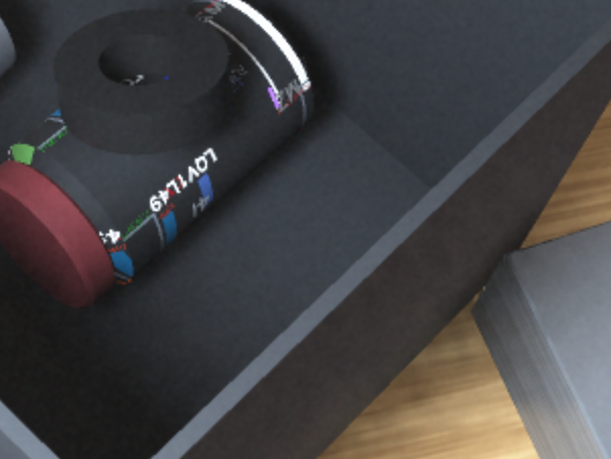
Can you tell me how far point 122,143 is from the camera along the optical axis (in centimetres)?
57.8

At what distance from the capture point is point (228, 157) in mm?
628

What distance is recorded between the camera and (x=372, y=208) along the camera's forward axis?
27.08 inches

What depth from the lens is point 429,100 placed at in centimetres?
65.1

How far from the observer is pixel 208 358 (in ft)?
2.118

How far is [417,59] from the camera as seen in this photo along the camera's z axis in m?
0.638

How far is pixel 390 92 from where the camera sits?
0.668m
